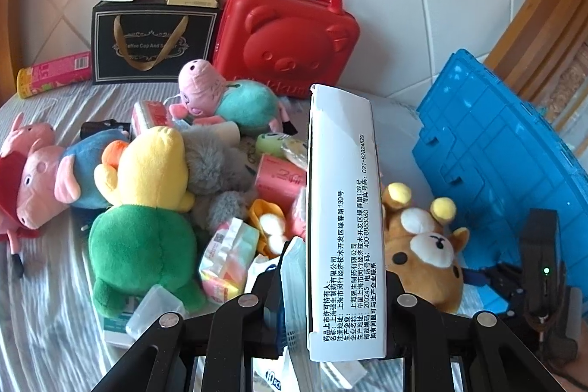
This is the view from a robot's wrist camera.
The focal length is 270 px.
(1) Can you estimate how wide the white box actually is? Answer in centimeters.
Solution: 2.4 cm
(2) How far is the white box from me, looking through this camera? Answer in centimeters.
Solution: 8.2 cm
